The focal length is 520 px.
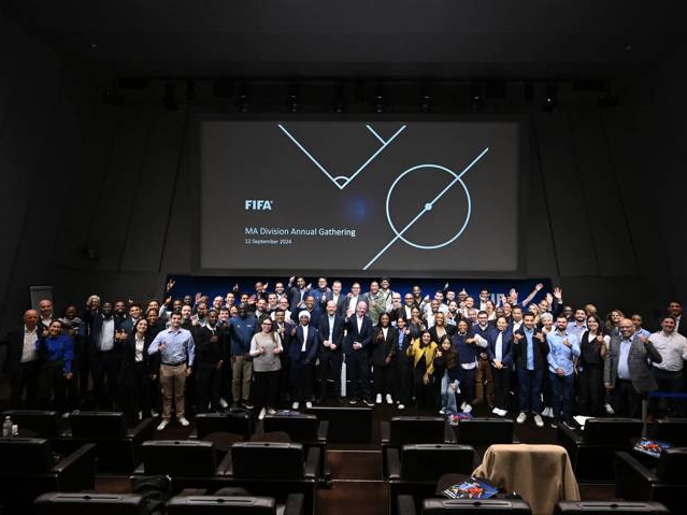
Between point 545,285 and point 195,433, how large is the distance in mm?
8430

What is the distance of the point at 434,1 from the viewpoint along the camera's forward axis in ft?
25.5

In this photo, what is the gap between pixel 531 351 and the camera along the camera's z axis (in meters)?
6.90

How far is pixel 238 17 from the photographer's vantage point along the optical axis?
8.38 metres

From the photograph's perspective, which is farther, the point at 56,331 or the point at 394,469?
the point at 56,331

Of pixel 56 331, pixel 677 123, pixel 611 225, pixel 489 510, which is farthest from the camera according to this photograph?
pixel 611 225

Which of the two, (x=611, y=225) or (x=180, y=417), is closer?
(x=180, y=417)

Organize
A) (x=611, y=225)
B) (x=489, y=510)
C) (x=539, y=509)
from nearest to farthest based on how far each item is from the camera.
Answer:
(x=489, y=510) < (x=539, y=509) < (x=611, y=225)

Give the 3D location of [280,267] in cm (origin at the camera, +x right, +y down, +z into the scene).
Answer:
(-128, 20, 1055)

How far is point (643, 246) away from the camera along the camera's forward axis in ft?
36.1

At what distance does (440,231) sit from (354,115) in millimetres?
2943

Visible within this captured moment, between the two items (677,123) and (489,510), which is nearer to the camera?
(489,510)

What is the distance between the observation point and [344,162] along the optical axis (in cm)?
1064

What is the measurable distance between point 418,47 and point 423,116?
5.05ft

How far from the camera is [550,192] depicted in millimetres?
11221

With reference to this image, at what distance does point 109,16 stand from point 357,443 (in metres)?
7.63

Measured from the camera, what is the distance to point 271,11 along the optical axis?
816 centimetres

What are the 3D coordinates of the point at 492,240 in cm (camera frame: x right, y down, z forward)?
(304, -35, 1045)

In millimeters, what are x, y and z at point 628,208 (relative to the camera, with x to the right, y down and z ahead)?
(6188, -1075, 11099)

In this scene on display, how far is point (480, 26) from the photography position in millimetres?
8529

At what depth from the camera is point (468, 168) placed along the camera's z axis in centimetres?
1051

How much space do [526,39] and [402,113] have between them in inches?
109

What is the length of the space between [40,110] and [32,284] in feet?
10.5
